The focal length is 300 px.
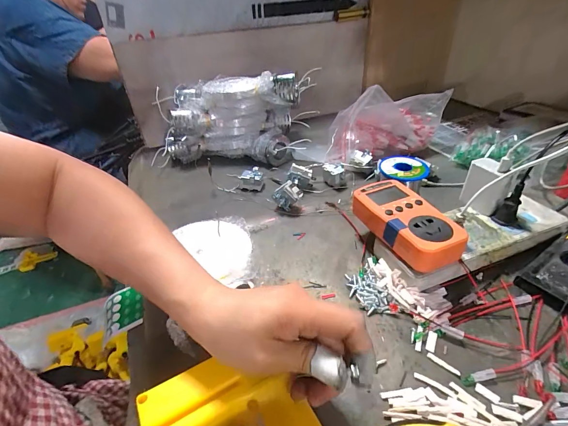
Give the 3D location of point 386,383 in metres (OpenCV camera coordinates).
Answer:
(0.087, 0.145, 0.256)

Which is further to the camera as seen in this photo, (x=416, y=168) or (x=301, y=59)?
(x=301, y=59)

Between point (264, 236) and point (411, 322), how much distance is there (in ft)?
0.690

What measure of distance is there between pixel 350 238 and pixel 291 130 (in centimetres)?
39.5

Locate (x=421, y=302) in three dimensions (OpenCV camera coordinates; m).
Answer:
(0.138, 0.090, 0.303)

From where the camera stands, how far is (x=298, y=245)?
0.403 m

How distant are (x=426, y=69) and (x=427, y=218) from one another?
1.953ft

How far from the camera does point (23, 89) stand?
845mm

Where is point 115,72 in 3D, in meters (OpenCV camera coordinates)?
(-0.479, -0.399, 0.856)

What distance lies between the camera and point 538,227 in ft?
1.150

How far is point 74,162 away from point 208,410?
243 millimetres

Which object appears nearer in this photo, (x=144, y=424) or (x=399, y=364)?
(x=144, y=424)

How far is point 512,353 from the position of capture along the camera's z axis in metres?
0.268

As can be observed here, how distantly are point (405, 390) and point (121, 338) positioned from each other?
94.4 centimetres

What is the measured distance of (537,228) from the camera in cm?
35.0

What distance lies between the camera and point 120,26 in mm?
543

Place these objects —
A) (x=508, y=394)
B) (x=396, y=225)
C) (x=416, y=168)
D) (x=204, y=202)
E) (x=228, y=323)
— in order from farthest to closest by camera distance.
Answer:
(x=204, y=202), (x=416, y=168), (x=396, y=225), (x=508, y=394), (x=228, y=323)

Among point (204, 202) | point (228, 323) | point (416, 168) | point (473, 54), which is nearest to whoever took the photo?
point (228, 323)

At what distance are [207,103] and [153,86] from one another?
116mm

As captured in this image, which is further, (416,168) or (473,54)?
(473,54)

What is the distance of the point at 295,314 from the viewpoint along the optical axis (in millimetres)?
189

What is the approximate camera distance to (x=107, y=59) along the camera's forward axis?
0.839 metres

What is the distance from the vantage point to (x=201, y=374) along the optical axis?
0.735ft
